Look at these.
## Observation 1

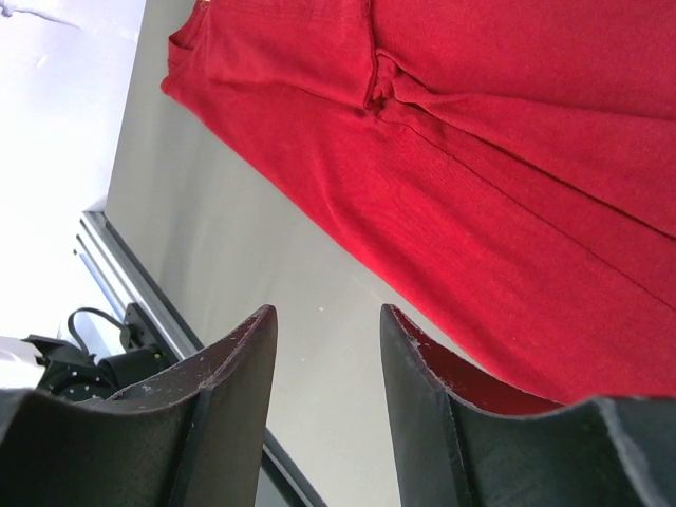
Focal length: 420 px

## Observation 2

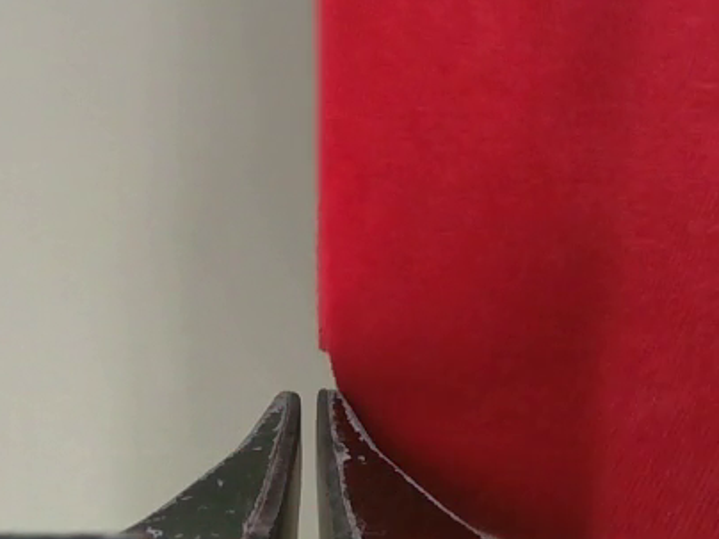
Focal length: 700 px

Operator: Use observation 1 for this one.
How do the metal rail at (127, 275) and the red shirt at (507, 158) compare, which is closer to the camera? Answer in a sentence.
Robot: In the comparison between the metal rail at (127, 275) and the red shirt at (507, 158), the closer to the camera is the red shirt.
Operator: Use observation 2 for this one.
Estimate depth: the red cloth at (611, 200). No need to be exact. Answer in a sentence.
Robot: The estimated depth of the red cloth at (611, 200) from the camera is 14 centimetres.
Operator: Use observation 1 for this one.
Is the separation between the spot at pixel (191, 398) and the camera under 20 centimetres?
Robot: yes
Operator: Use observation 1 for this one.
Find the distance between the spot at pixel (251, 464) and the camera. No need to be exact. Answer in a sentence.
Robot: The spot at pixel (251, 464) appears at a camera distance of 11 centimetres.
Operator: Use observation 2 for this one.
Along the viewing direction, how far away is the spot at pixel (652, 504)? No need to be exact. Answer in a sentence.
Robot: Looking through the camera, the spot at pixel (652, 504) is about 14 centimetres away.
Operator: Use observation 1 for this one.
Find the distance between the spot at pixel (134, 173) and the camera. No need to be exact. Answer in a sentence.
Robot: The distance from the camera to the spot at pixel (134, 173) is 53 centimetres.
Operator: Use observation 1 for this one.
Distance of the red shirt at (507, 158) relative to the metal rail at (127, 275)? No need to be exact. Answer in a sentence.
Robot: The estimated distance from the red shirt at (507, 158) to the metal rail at (127, 275) is 50 centimetres.
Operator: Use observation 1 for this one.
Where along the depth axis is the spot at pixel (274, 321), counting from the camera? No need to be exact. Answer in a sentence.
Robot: The spot at pixel (274, 321) appears at a camera distance of 14 centimetres.
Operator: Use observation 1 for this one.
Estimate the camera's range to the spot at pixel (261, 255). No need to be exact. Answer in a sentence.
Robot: From the lens, the spot at pixel (261, 255) is about 38 centimetres away.
